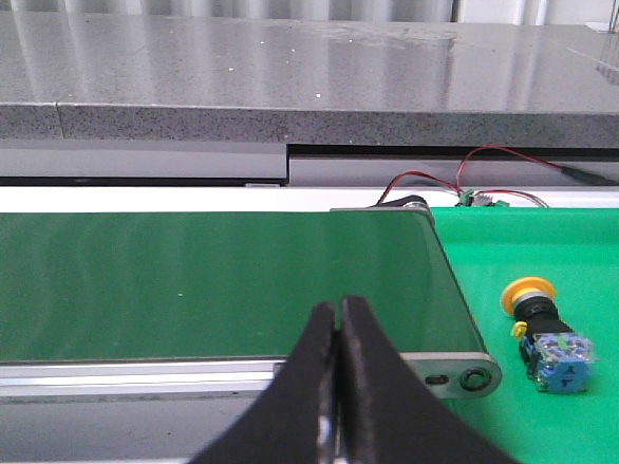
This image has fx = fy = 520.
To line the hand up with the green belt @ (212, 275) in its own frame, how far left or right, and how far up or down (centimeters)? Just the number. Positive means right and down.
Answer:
[-7.8, 8.4]
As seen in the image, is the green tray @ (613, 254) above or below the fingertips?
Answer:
above
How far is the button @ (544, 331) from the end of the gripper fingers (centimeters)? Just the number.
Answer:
26.1
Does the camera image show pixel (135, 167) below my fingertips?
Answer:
no
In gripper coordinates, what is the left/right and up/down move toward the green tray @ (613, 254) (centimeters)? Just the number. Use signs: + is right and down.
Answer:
[24.1, 13.8]
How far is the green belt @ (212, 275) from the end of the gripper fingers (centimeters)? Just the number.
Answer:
21.5
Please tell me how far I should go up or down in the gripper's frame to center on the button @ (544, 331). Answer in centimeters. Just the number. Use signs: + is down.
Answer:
12.7
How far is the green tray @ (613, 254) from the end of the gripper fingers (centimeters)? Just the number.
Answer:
42.5
